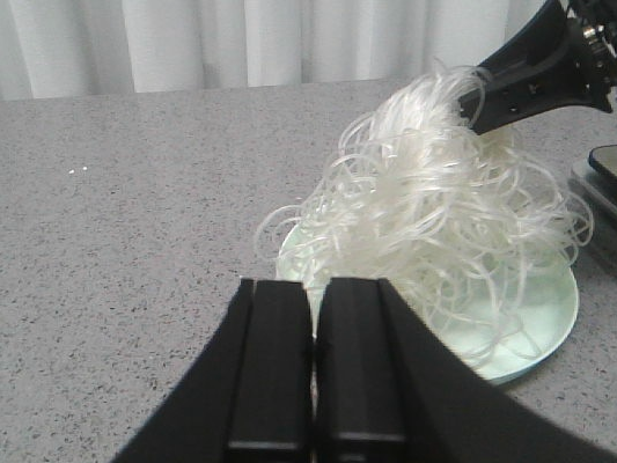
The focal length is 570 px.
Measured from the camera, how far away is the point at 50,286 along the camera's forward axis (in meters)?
0.387

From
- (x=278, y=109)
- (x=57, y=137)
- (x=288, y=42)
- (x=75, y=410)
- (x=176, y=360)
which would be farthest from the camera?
(x=288, y=42)

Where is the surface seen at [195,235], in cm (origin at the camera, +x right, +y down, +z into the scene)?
(-8.5, 0.3, 43.0)

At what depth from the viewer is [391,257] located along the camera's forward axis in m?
0.291

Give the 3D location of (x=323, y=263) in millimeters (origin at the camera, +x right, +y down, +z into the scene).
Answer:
(8, 16, 297)

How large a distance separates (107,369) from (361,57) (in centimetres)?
49.0

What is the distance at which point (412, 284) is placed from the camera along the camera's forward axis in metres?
0.299

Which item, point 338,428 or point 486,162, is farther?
point 486,162

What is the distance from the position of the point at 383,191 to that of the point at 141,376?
168 millimetres

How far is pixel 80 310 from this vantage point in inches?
14.45

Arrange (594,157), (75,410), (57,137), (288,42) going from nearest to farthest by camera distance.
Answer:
(75,410), (594,157), (57,137), (288,42)

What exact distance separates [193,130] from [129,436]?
1.157 feet

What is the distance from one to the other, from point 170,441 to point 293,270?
11.42 inches

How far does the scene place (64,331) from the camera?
13.88 inches

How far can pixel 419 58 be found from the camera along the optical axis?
0.724 metres

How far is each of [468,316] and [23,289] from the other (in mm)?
286

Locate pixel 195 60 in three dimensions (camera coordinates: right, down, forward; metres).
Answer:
(-0.136, -0.205, 0.670)

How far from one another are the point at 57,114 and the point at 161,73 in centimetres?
12.3

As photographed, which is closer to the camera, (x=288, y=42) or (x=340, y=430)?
(x=340, y=430)

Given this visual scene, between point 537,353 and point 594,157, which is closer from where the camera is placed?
point 537,353

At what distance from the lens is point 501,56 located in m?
0.312

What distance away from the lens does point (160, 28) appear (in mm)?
630

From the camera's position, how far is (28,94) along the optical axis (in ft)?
2.196
